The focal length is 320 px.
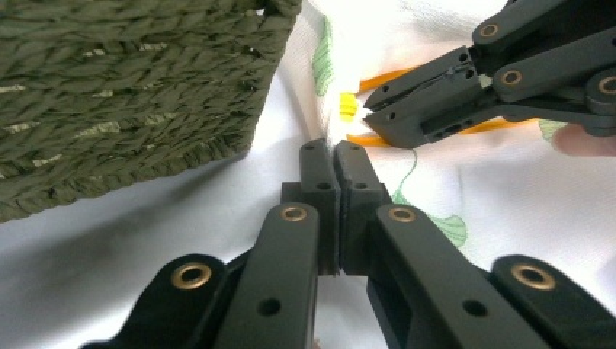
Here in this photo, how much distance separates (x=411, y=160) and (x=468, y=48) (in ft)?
0.154

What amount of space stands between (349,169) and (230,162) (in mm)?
52

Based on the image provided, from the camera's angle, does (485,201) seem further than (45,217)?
Yes

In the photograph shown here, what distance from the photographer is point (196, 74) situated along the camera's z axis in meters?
0.069

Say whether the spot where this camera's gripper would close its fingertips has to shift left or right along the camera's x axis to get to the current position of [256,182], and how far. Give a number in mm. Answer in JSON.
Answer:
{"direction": "left", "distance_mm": 23}

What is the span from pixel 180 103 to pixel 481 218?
127mm

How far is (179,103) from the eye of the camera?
0.076 m

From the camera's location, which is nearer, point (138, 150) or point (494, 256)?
point (138, 150)

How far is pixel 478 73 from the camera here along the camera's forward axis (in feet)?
0.350

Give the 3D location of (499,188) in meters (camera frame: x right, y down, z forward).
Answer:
(0.089, 0.006, 0.146)

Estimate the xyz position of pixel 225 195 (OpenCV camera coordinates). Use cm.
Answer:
(-2.7, 0.7, 10.5)

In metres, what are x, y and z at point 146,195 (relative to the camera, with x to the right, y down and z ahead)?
(-0.050, 0.006, 0.097)

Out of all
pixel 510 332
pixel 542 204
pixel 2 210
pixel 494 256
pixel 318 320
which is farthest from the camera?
pixel 542 204

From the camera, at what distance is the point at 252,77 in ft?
0.252

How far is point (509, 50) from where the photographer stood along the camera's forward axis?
0.106 metres

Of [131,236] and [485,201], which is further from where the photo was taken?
[485,201]

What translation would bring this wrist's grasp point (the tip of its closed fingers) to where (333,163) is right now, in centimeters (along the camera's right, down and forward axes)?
(0.2, 0.2, -2.2)

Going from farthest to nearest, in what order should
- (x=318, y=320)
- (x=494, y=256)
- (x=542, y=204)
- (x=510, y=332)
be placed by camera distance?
1. (x=542, y=204)
2. (x=494, y=256)
3. (x=318, y=320)
4. (x=510, y=332)

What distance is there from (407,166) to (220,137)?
7.7cm

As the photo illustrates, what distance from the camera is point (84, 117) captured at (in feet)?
0.209

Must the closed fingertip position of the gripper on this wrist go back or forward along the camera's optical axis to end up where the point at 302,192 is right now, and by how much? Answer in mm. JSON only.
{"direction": "back", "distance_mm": 41}

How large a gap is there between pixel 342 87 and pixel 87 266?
8.9cm

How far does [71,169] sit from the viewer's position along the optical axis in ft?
0.252

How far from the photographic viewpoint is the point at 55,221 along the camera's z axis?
0.284ft

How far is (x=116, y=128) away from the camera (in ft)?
0.236

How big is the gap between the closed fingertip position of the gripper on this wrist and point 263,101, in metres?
0.030

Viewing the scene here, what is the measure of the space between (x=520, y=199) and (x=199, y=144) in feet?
0.475
